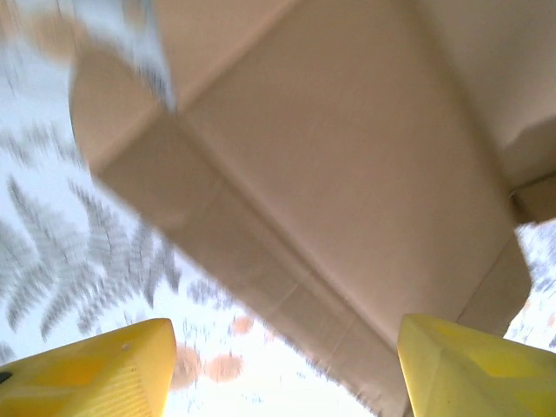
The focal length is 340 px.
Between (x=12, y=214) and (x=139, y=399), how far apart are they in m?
0.182

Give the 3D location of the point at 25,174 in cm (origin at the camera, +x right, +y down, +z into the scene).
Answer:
(-15.0, -2.0, 19.6)

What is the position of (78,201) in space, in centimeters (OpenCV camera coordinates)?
(-12.6, -0.4, 20.9)

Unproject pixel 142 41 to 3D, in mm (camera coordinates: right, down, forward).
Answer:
(-85, -102, 204)

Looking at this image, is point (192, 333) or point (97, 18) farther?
point (192, 333)

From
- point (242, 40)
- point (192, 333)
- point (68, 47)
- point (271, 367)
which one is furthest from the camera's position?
point (271, 367)

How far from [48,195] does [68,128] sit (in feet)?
0.140

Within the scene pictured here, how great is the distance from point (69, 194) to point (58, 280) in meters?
0.056

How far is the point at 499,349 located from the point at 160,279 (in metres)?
0.212

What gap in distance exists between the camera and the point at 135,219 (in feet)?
0.730

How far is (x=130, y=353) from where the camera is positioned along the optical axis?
72mm

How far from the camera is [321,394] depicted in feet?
1.007

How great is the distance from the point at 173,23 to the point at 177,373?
0.798 feet

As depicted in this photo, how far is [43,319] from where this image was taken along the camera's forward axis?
0.214 meters

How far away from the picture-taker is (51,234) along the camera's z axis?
0.207m

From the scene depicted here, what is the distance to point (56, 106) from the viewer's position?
0.195 meters

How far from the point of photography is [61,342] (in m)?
0.221

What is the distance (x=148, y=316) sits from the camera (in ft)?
0.780

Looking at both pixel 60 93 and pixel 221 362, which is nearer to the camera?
pixel 60 93

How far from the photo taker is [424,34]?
265 mm

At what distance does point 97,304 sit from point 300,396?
189mm

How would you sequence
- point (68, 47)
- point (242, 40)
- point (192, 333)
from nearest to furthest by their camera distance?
point (68, 47) < point (242, 40) < point (192, 333)

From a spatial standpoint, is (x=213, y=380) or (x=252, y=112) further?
(x=213, y=380)
